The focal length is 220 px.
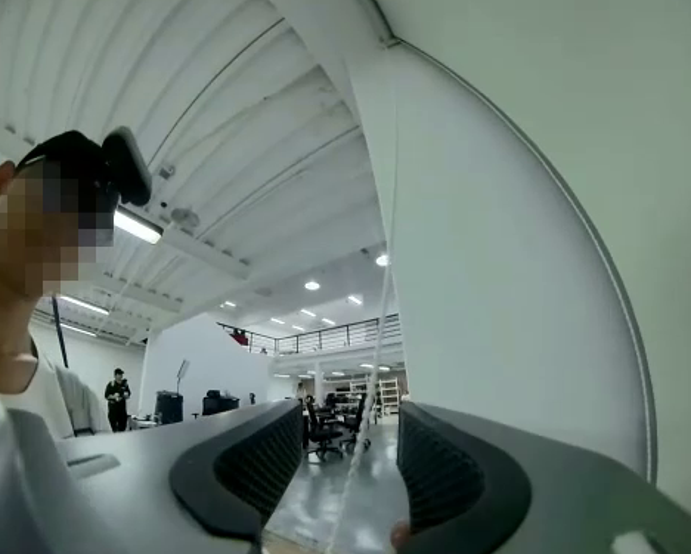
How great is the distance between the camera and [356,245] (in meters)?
1.761

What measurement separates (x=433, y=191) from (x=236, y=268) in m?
2.288

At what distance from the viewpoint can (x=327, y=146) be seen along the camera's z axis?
4.178 ft

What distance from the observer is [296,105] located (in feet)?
3.398

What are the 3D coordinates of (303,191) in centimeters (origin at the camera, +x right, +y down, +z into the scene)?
(-30.5, -62.5, 156.5)

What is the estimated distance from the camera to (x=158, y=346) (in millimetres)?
3212

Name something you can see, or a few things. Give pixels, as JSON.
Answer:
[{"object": "chain", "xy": [358, 445]}]

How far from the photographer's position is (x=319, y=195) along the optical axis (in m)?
1.617

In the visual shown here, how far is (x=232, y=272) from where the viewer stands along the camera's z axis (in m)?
2.151

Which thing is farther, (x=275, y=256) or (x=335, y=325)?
(x=335, y=325)

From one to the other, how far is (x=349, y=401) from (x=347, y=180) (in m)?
4.053

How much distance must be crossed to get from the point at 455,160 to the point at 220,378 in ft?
16.379

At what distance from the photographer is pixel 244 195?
1.546m

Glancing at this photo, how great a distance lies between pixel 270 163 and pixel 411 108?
123.5 centimetres

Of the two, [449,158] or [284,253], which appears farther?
[284,253]

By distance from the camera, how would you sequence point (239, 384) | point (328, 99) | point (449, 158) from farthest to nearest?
point (239, 384)
point (328, 99)
point (449, 158)

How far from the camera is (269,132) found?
115.8 cm

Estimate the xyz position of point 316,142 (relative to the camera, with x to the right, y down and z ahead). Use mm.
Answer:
(-176, -819, 1252)
